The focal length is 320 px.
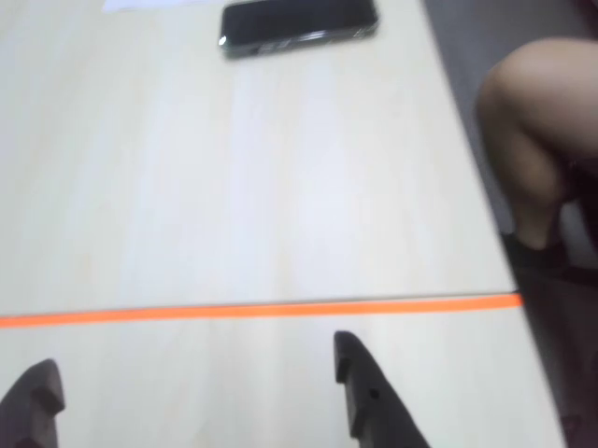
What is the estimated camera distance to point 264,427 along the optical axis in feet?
0.645

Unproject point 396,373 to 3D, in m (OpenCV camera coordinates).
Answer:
(0.076, 0.079, 0.201)

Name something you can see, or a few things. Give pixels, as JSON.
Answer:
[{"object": "phone", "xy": [299, 25]}]

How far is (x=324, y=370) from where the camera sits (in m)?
0.209

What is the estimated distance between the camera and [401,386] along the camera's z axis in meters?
0.196

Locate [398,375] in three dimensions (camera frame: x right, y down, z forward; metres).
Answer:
(0.077, 0.080, 0.200)

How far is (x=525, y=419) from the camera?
17.7cm

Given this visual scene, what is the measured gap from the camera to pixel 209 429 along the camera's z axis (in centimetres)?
20.0

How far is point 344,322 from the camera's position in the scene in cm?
22.3

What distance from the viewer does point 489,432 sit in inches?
6.86

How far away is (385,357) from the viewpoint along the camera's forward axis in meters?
0.207
